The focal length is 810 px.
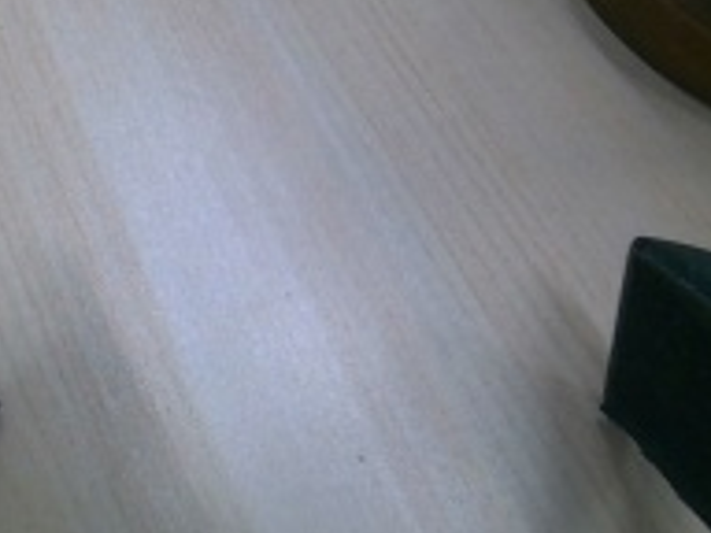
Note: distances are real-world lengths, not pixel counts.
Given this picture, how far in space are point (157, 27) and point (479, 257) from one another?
0.212ft

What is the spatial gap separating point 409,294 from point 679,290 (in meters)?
0.04

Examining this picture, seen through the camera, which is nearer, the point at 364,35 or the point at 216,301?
the point at 216,301

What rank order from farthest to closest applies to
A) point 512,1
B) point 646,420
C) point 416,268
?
point 512,1 > point 416,268 > point 646,420

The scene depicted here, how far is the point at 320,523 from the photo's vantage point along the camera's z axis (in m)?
0.10

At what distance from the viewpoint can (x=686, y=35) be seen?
130mm

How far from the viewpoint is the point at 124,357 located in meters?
0.10

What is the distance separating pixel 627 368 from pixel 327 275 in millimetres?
41

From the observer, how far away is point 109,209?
0.374ft

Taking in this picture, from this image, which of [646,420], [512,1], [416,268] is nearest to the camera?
[646,420]

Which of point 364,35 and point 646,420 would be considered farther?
point 364,35

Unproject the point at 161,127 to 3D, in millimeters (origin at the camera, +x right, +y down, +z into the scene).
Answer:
(-30, -22, 122)

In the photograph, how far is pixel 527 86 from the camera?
13.4 cm

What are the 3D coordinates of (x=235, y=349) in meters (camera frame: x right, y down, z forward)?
(-0.016, 0.011, 0.107)

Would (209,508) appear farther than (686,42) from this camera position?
No

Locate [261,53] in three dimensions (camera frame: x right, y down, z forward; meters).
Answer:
(-0.016, -0.035, 0.131)

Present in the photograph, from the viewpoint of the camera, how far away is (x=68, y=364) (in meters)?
0.10

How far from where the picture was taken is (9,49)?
125 mm

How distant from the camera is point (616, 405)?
4.23 inches

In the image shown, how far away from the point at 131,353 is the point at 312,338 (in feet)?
0.08

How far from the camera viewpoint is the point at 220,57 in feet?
0.42

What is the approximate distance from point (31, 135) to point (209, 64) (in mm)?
31
